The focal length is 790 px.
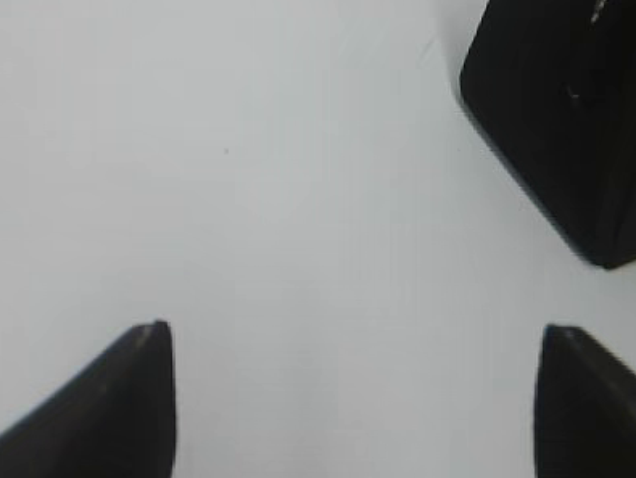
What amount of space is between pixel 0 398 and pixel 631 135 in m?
0.31

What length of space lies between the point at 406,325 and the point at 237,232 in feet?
0.34

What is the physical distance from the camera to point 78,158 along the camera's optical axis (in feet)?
1.51

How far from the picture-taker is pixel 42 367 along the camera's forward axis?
0.38m

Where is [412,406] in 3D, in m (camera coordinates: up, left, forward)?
(-0.076, -0.043, 0.366)

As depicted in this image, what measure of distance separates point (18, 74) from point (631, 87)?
370 mm

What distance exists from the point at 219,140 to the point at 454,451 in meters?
0.23

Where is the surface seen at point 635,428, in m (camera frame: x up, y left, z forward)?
(-0.021, -0.035, 0.088)

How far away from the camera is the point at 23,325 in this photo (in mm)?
390

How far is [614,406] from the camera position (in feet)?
0.30

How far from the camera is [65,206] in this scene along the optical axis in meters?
0.44

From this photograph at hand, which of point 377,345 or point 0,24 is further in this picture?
point 0,24

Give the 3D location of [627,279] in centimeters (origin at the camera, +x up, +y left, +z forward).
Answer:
(-2.1, -16.2, 41.3)

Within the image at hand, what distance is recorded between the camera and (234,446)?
0.35 meters

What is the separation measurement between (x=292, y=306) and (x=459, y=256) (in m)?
0.09

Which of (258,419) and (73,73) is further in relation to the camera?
(73,73)

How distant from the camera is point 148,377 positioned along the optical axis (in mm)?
107

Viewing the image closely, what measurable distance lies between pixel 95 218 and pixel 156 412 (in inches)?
13.26

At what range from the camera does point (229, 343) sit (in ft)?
1.26

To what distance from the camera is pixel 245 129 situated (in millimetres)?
479
